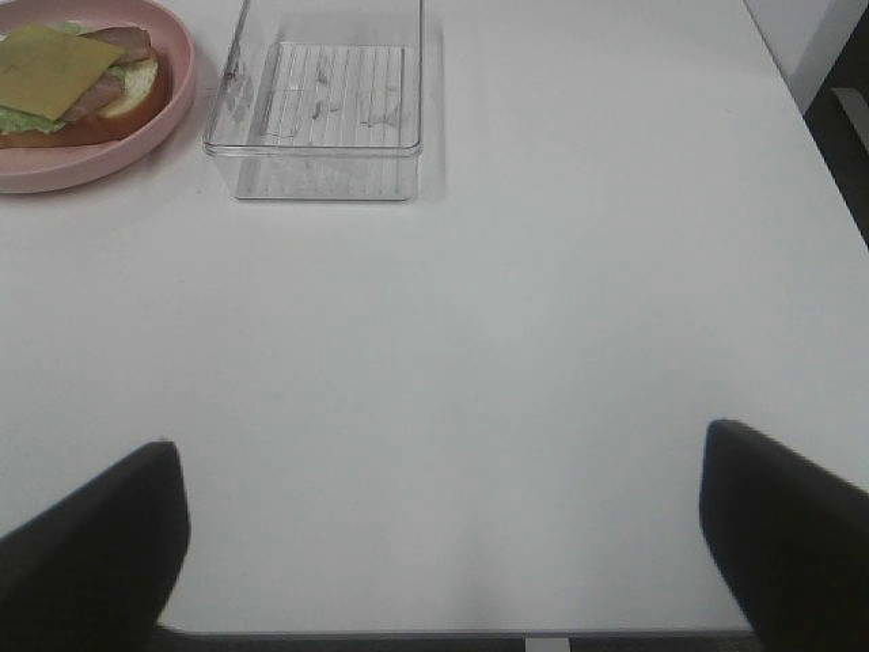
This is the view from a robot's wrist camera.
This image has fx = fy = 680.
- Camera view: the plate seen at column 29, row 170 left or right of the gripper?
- left
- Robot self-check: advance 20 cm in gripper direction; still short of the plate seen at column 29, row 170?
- yes
